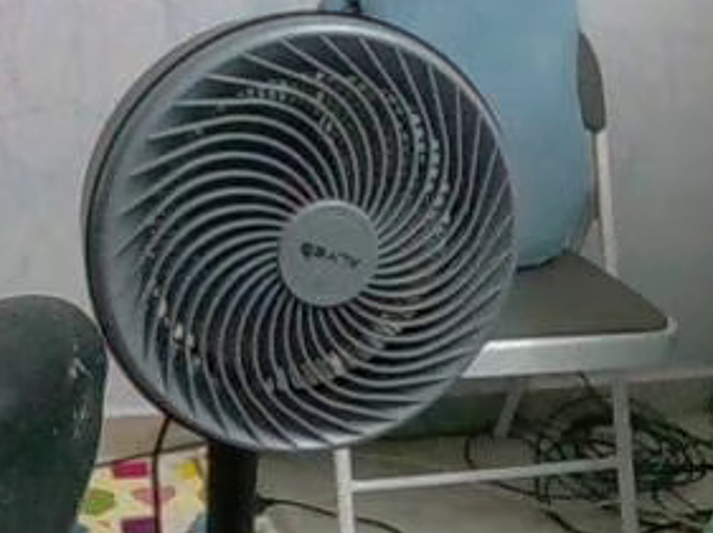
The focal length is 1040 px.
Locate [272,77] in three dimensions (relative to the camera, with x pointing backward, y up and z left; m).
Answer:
(-0.560, 0.102, 0.045)

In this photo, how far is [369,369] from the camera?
0.624m

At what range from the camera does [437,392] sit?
0.637m

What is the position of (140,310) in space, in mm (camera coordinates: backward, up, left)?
(-562, -24, 117)

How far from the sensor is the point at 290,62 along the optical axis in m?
0.562

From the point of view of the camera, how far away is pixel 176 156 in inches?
21.67

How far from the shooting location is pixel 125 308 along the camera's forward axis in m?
0.557

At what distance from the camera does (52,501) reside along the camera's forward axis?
0.085m

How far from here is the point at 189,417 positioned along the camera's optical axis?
1.925 feet

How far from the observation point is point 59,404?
8.6 centimetres

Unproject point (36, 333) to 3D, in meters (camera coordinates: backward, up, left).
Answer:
(-0.090, -0.006, 0.028)

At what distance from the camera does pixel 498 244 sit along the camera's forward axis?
2.076 ft

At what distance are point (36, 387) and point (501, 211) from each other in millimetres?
559
